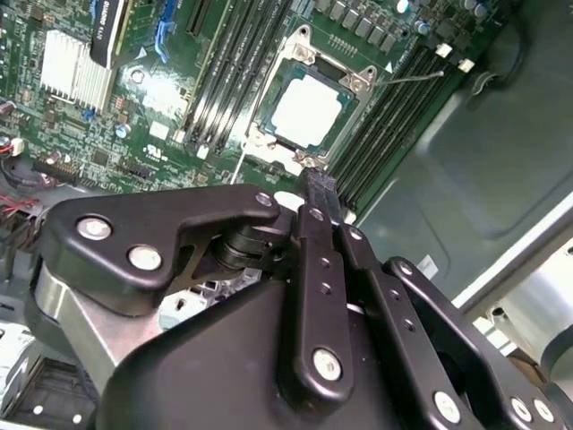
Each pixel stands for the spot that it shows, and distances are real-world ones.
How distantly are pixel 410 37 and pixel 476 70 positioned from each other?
56mm

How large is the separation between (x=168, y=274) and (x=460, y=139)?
234 mm

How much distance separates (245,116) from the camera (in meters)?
0.271

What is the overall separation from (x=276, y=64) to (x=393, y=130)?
0.338 feet

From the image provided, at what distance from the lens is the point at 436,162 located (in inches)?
10.12

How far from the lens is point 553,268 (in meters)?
0.331

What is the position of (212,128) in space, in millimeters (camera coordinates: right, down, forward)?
(-56, -64, 274)

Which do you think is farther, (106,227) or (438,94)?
(438,94)

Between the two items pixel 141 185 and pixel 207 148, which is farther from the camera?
pixel 141 185

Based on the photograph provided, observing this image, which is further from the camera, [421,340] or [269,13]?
[269,13]

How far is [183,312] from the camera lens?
0.899ft

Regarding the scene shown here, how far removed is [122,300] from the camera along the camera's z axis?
0.068 metres

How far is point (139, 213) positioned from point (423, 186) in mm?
221

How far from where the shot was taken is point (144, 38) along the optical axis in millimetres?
212

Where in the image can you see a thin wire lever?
(407, 80)

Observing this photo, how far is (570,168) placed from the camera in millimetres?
157

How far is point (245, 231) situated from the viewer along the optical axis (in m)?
0.108

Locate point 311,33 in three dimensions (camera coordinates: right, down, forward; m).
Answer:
(0.018, -0.122, 0.242)
